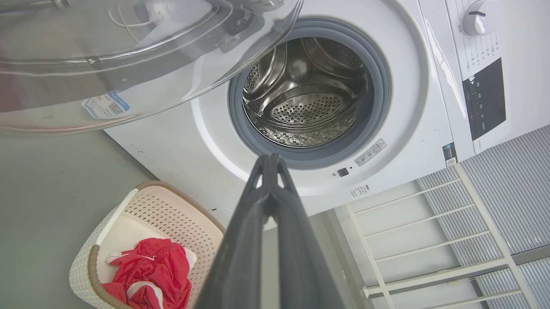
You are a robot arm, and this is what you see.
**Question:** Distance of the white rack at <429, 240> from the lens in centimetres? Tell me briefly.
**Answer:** I'd say 158.9 cm.

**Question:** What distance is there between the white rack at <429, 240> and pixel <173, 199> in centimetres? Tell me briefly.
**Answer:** I get 188.6 cm.

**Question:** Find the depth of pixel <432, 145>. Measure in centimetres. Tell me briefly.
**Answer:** 47.7 cm from the camera.

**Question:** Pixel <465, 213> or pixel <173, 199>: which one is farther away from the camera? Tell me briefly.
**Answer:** Pixel <465, 213> is further.

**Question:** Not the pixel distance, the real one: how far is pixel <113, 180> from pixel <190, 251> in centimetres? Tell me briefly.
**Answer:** Around 26.9 cm.

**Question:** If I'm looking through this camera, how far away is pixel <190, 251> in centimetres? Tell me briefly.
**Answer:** Roughly 54.4 cm from the viewpoint.

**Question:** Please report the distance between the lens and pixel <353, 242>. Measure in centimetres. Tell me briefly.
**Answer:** It's about 190.1 cm away.

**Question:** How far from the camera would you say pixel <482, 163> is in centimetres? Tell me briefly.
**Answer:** 149.2 cm, roughly.

